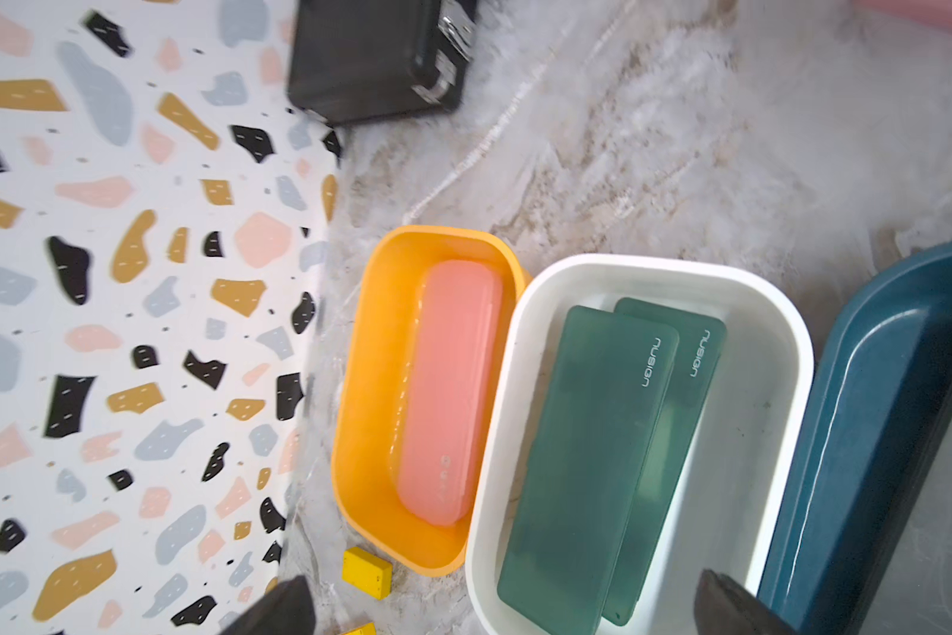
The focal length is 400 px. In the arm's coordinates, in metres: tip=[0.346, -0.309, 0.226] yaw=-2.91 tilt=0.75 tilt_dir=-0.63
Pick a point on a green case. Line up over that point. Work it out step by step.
Green case: at (607, 387)
Spot straight below the gripper: (660, 474)
Offset right in the image ≈ -0.022 m
Offset up in the image ≈ 0.051 m
Image right, in the arm's axes = (cos(yaw), sin(yaw)) = (cos(-2.91), sin(-2.91)) = (-0.973, -0.230)
Image up, in the arm's axes = (-sin(yaw), cos(yaw)) = (0.230, -0.973)
Move = offset right × image right + offset up × image up = -0.022 × (-0.973, -0.230) + 0.051 × (0.230, -0.973) = (0.033, -0.045) m
New position = tip + move = (0.346, -0.309) + (0.033, -0.045) = (0.379, -0.354) m
Length of the move = √(0.033² + (-0.045)²) = 0.056 m
Lined up before moving (within 0.02 m)? 0.056 ≥ 0.02, so no
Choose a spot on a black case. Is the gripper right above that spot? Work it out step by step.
Black case: at (381, 55)
Spot straight below the gripper: (660, 474)
Offset right in the image ≈ -0.212 m
Offset up in the image ≈ 0.327 m
Image right, in the arm's axes = (cos(yaw), sin(yaw)) = (cos(-2.91), sin(-2.91)) = (-0.973, -0.230)
Image up, in the arm's axes = (-sin(yaw), cos(yaw)) = (0.230, -0.973)
Move = offset right × image right + offset up × image up = -0.212 × (-0.973, -0.230) + 0.327 × (0.230, -0.973) = (0.281, -0.269) m
New position = tip + move = (0.346, -0.309) + (0.281, -0.269) = (0.627, -0.578) m
Length of the move = √(0.281² + (-0.269)²) = 0.389 m
Lined up (within 0.02 m)? 0.389 ≥ 0.02, so no
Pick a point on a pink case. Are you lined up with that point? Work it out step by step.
Pink case: at (441, 452)
Spot straight below the gripper: (660, 474)
Offset right in the image ≈ -0.181 m
Offset up in the image ≈ 0.003 m
Image right, in the arm's axes = (cos(yaw), sin(yaw)) = (cos(-2.91), sin(-2.91)) = (-0.973, -0.230)
Image up, in the arm's axes = (-sin(yaw), cos(yaw)) = (0.230, -0.973)
Move = offset right × image right + offset up × image up = -0.181 × (-0.973, -0.230) + 0.003 × (0.230, -0.973) = (0.177, 0.039) m
New position = tip + move = (0.346, -0.309) + (0.177, 0.039) = (0.523, -0.270) m
Length of the move = √(0.177² + 0.039²) = 0.181 m
Lined up (within 0.02 m)? 0.181 ≥ 0.02, so no
